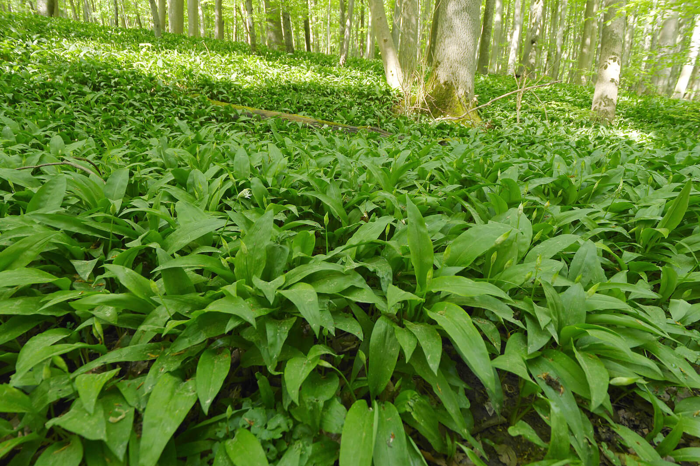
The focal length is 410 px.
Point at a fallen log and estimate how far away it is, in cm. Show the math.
Pixel: (300, 118)
Edges: (208, 100), (391, 135)
Apparent span = sqrt((391 - 208)**2 + (135 - 100)**2) = 186 px
True span ~ 162.2 cm
Distance from the camera = focal length * true span / apparent span = 410 * 162.2 / 186 = 357.5 cm
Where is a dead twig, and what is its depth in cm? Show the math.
Pixel: (499, 98)
Edges: (437, 119), (559, 80)
Apparent span = sqrt((559 - 437)**2 + (119 - 80)**2) = 128 px
True span ~ 117.0 cm
Distance from the camera = focal length * true span / apparent span = 410 * 117.0 / 128 = 374.8 cm
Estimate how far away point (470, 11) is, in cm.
387.0
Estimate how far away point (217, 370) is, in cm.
117.5
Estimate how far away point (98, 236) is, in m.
1.504
